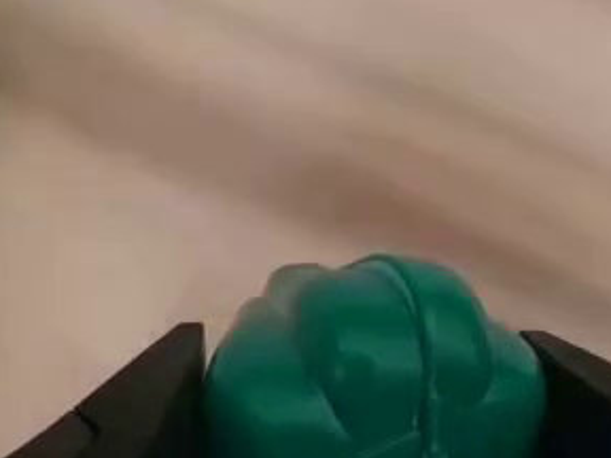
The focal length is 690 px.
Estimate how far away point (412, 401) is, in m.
0.079
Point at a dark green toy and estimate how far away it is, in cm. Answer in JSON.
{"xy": [378, 393], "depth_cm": 7.8}
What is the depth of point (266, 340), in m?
0.085
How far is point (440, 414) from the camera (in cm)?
7.9
